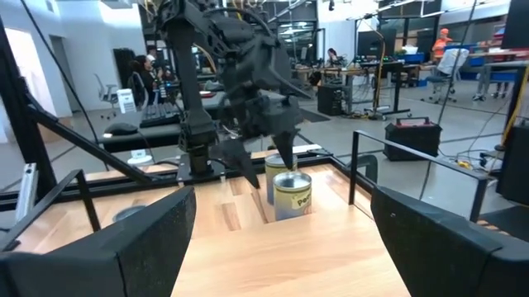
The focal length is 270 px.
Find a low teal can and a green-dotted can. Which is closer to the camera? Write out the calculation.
Low teal can: at (293, 182), depth: about 48.2 cm
Green-dotted can: at (274, 164), depth: about 53.6 cm
Depths: 48.2 < 53.6
Closer: low teal can
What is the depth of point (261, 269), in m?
0.341
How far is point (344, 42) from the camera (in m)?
4.399
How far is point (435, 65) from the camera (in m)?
4.244
